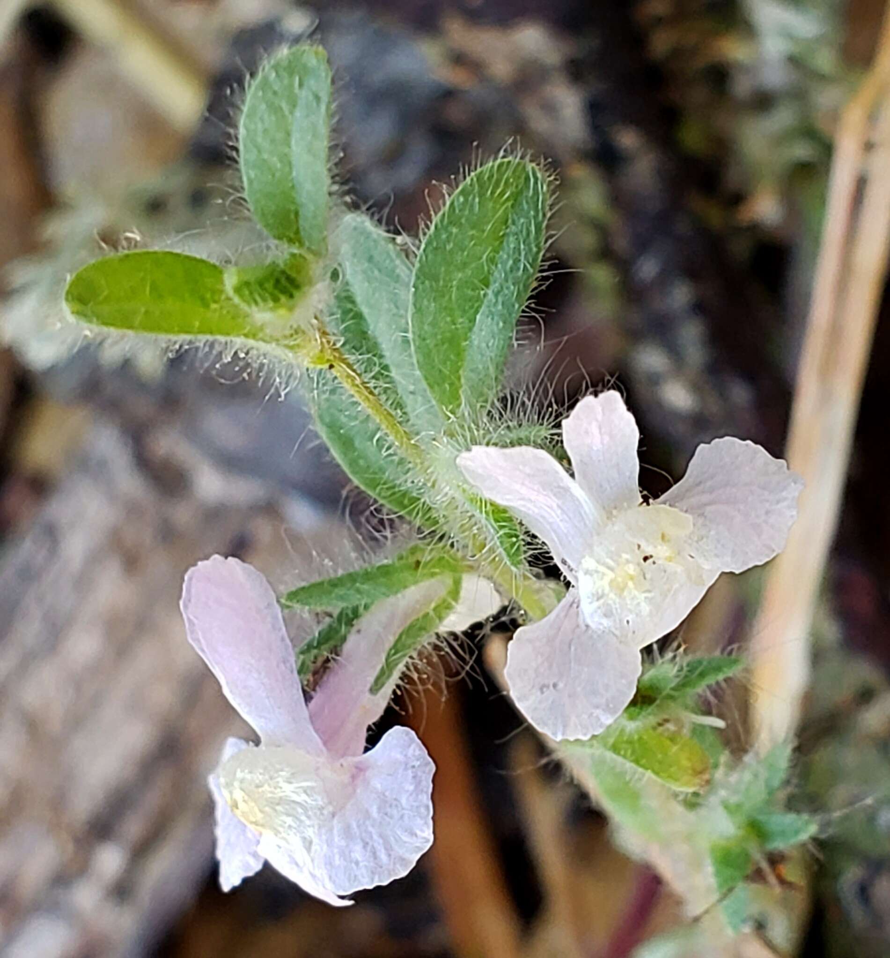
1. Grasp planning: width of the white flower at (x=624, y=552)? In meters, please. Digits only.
0.011
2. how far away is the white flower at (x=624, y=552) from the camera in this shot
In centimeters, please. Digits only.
6.2
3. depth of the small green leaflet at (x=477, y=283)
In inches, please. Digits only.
2.6
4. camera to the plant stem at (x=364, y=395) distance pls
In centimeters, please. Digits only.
6.3
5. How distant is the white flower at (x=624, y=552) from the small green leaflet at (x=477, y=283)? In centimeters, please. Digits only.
1.1
